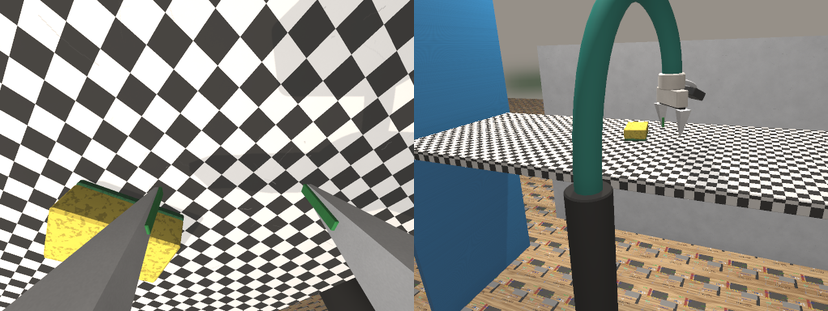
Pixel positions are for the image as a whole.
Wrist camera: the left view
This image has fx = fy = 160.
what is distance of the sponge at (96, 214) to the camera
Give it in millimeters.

124 millimeters

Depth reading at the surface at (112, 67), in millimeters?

103 millimeters

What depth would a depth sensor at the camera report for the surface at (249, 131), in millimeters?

125 millimeters

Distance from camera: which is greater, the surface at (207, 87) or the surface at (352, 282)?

the surface at (352, 282)

